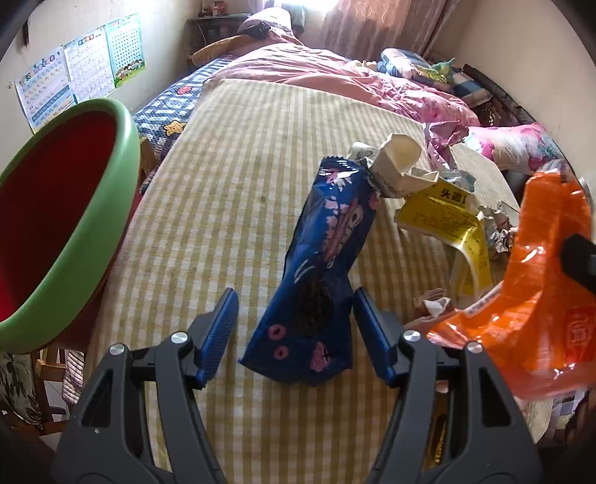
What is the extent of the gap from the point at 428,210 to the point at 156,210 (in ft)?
0.654

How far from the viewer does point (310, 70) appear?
31.30 inches

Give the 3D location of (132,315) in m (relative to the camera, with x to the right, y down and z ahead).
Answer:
(-0.099, 0.050, 0.106)

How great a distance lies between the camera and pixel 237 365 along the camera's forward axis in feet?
0.352

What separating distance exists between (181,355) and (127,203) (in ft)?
0.338

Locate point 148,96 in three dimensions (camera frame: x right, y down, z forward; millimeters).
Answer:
(-1370, -1265, 1502)

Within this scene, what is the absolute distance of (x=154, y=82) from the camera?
4.908ft

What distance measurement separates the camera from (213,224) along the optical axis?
149 mm

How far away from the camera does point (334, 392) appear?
10.7 cm

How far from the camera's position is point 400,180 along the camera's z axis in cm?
12.9

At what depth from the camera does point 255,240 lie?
0.149m

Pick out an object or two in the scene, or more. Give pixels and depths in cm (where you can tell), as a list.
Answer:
- dark-blue cookie packet [328,261]: 10.3 cm
- green-rimmed bin [75,223]
- bed [231,209]: 15.8 cm

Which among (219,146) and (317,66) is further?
(317,66)

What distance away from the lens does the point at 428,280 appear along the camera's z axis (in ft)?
0.513

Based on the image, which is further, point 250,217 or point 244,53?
point 244,53

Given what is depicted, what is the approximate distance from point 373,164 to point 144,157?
30.63 inches

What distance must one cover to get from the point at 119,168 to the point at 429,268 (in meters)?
0.235

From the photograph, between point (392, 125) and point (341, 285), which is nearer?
point (341, 285)
